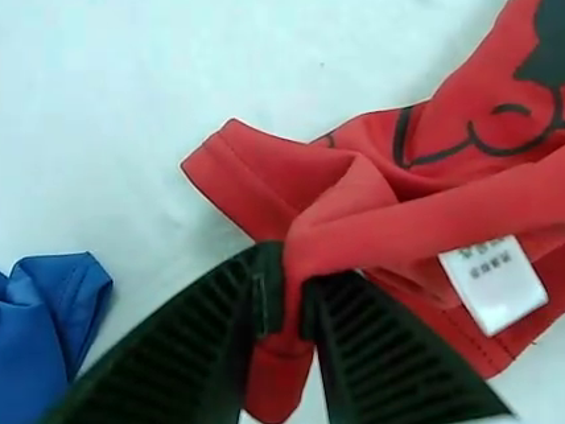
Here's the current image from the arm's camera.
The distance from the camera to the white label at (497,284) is 143 millimeters.
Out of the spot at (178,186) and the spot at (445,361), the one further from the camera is the spot at (178,186).
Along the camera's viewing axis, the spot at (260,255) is 133 millimeters out.
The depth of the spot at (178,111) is 246 millimeters.
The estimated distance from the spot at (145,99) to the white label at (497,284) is 168 millimeters.
